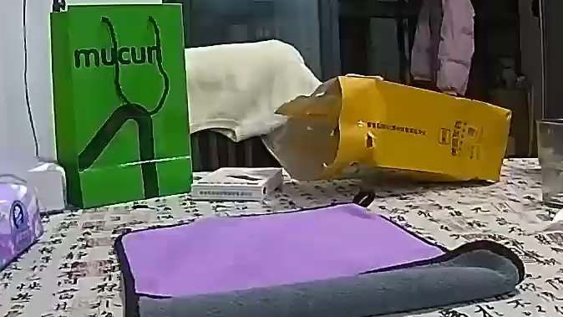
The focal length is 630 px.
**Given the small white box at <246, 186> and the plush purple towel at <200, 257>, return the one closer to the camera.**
Going with the plush purple towel.

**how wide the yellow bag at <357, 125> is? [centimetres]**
It's about 11.5 cm across.

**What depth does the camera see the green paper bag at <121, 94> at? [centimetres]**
It's 81.8 cm away.

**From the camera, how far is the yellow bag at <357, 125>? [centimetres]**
Approximately 73.3 cm.

